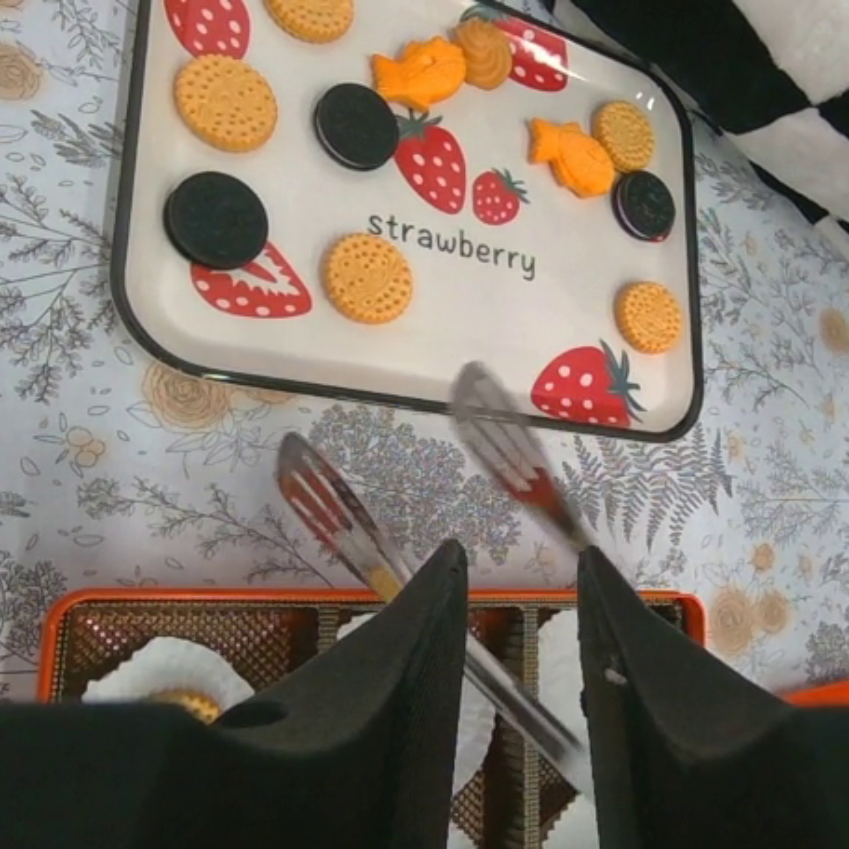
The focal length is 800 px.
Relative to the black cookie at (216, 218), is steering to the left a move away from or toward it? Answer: toward
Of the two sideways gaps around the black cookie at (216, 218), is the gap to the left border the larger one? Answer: no
